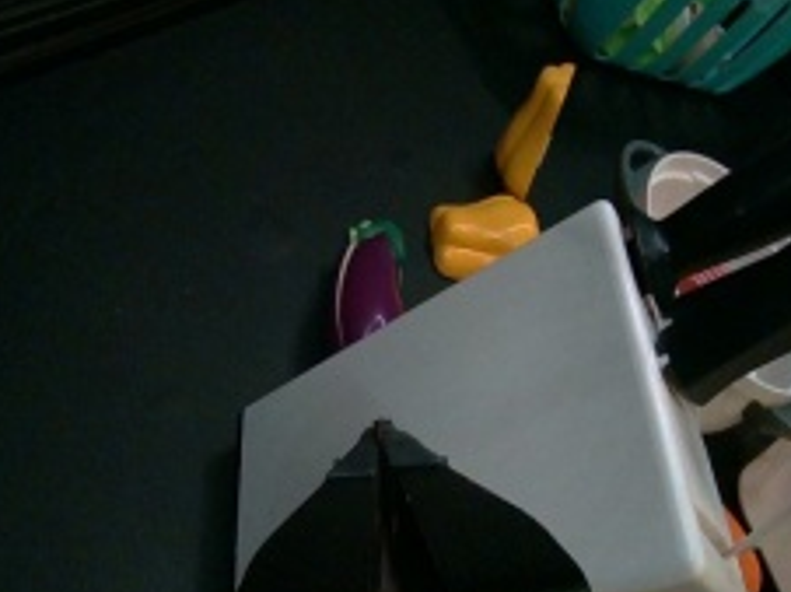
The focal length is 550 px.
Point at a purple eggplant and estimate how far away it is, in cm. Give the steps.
Location: (369, 278)
Edge pixels: (338, 283), (401, 287)
Apparent span = sqrt((401 - 338)^2 + (287 - 283)^2) = 63 px
Real span: about 2.8 cm
Depth = focal length * real span / apparent span = 550 * 2.8 / 63 = 24.4 cm
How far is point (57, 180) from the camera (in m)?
0.244
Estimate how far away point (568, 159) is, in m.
0.363
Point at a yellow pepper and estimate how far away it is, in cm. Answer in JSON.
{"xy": [481, 239], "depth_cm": 28.8}
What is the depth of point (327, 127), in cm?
30.5
